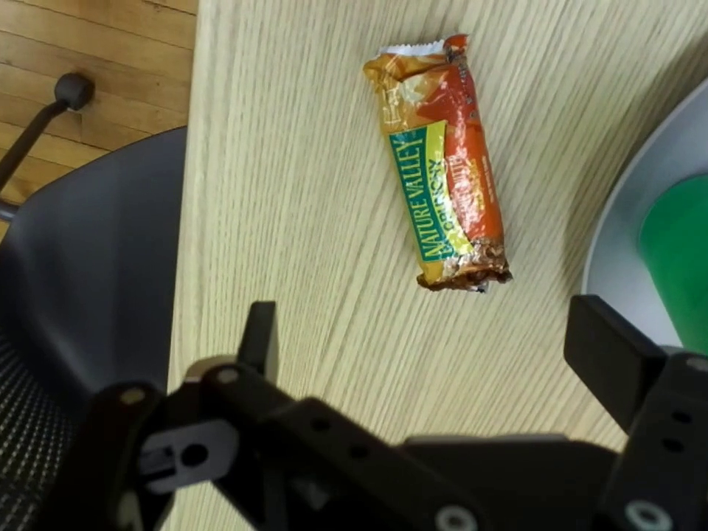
(1) Let me know the depth of the surface at <369, 393>. [inches] Roughly is fine. Leave out the unit.
Solution: 13
(2) I'd like the distance from the camera to the surface at <311, 445>. [inches] Roughly is fine. Leave out the unit.
Solution: 3
(3) What's the range from the camera to the surface at <454, 214>, in inches? Roughly is fine. Leave out the unit.
Solution: 10
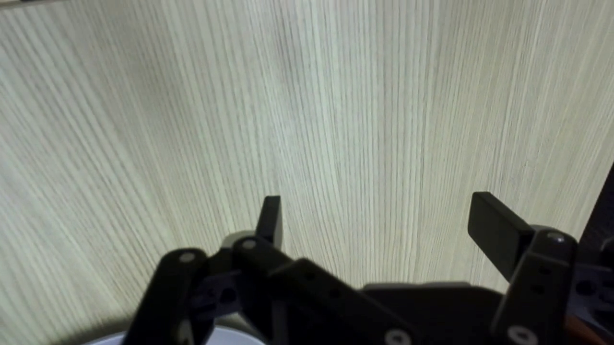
(4) Let me know the depth of the surface at <17, 185>. [inches] Roughly is fine. Leave out the unit.
Solution: 9
(5) I'd like the distance from the camera to the surface at <208, 225>. [inches] Roughly is fine. Leave out the unit.
Solution: 11
(6) What's the range from the camera to the surface at <366, 27>, in inches? Roughly is fine. Leave out the unit.
Solution: 9
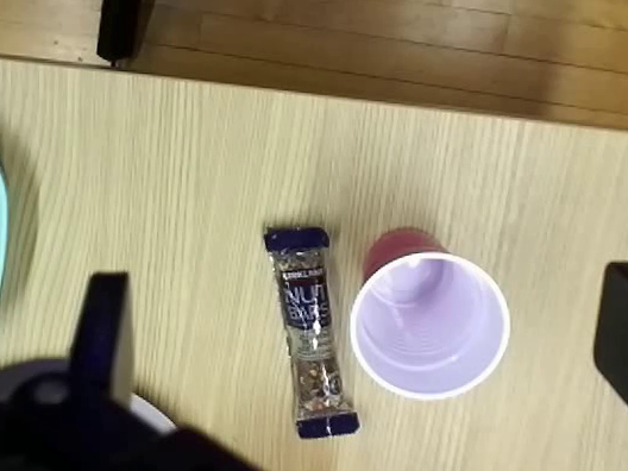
(7) Let me know the depth of the surface at <324, 57>. [inches] Roughly is fine. Leave out the unit.
Solution: 55
(8) I'd like the distance from the camera to the surface at <627, 75>. [inches] Roughly is fine. Leave out the unit.
Solution: 56
(9) What's the range from the camera to the surface at <282, 125>, in inches? Roughly is fine. Leave out the unit.
Solution: 24
